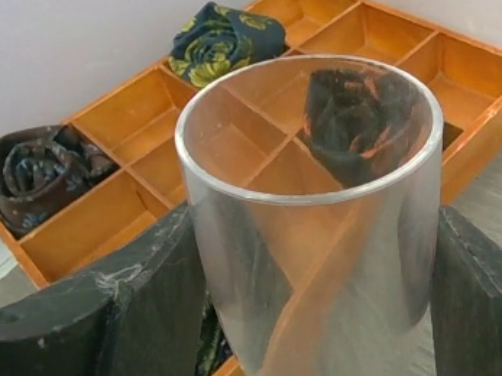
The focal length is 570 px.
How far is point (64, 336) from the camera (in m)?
0.07
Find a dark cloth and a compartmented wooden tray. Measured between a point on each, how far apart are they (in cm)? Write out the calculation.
Dark cloth: pixel (224, 39), depth ≈ 47.3 cm
Compartmented wooden tray: pixel (485, 87), depth ≈ 45.4 cm
Difference in the image plane ≈ 21.6 cm
Depth difference = 47.3 - 45.4 = 1.9 cm
Distance = √(difference in the image plane² + depth difference²) = √(21.6² + 1.9²) = 21.7 cm
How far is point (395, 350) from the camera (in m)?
0.14
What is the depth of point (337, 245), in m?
0.11
